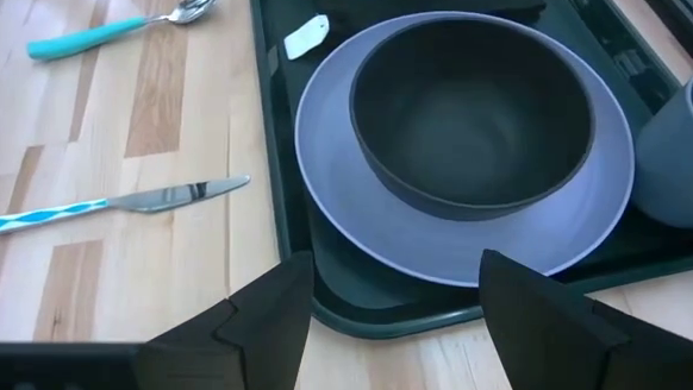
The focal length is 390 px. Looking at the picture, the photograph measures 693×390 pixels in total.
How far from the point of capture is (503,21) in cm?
27.1

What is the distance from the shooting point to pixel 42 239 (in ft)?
0.989

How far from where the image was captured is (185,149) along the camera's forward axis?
1.111 feet

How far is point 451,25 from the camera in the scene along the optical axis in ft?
0.906

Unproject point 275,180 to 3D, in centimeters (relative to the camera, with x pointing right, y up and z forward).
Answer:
(-5.5, 1.1, 30.3)

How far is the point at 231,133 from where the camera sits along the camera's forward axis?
13.58 inches

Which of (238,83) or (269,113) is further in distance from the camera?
(238,83)

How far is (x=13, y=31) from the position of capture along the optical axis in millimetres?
422

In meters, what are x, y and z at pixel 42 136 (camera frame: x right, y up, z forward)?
(-0.270, 0.052, 0.351)

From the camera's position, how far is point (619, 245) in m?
0.275

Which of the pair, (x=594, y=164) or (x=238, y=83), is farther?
(x=238, y=83)

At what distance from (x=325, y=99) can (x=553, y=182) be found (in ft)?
0.610

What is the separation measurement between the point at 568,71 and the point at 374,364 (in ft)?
0.755

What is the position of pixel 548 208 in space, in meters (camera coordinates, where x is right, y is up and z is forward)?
(0.150, -0.010, 0.282)

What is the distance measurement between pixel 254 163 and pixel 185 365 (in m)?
0.295

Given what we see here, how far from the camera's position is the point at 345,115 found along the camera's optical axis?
33.2 centimetres

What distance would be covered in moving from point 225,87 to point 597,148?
12.79 inches

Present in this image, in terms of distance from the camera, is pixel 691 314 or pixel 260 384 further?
pixel 691 314

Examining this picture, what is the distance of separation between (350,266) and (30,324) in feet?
0.733

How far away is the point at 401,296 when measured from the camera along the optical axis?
267 millimetres

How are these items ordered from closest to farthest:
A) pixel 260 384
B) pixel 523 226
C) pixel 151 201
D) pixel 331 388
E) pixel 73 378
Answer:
pixel 73 378
pixel 260 384
pixel 331 388
pixel 523 226
pixel 151 201

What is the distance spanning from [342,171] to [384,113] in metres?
0.056

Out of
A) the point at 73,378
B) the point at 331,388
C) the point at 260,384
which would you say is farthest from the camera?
the point at 331,388
